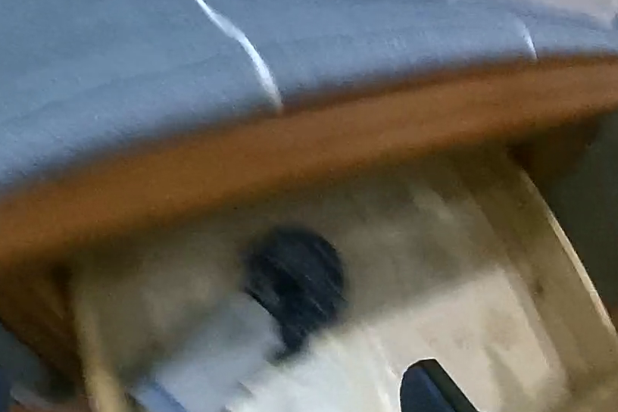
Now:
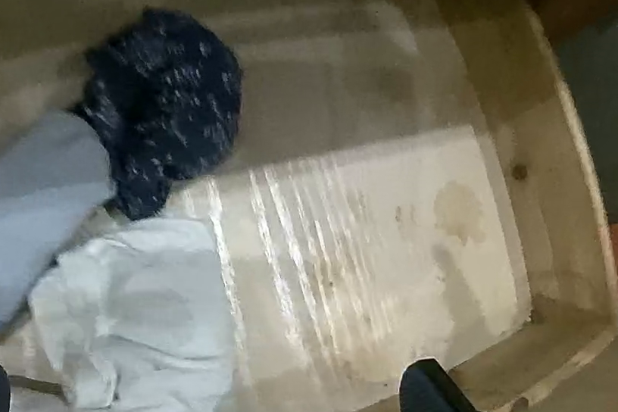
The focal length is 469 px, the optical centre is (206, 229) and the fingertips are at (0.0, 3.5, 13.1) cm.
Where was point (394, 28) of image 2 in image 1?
[435, 206]
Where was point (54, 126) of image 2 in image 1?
[235, 305]
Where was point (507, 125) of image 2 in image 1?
[525, 259]
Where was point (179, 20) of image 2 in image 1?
[301, 231]
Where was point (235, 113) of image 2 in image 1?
[340, 283]
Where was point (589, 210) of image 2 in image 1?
[589, 302]
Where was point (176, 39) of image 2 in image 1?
[303, 243]
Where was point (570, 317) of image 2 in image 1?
[593, 378]
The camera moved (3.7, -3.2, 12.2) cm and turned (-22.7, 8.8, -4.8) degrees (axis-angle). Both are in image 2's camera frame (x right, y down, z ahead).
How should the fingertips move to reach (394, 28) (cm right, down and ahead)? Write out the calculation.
In image 1: (435, 206)
Lens distortion: too large to triangulate
Depth by eye: about 26.6 cm
Right of the camera: about 12.2 cm
Down from the camera: about -13.0 cm
Offset = (right, down, depth) - fingertips = (12.2, -13.0, 26.6) - (0.0, 3.5, 13.1) = (12.2, -16.5, 13.5) cm
Would the fingertips close on that exact spot? no
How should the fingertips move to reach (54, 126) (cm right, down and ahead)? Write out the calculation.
In image 1: (235, 305)
Lens distortion: too large to triangulate
Depth by eye: about 19.1 cm
Right of the camera: about -6.5 cm
Down from the camera: about -4.4 cm
Offset = (right, down, depth) - fingertips = (-6.5, -4.4, 19.1) - (0.0, 3.5, 13.1) = (-6.5, -7.9, 6.0) cm
Would the fingertips close on that exact spot? no
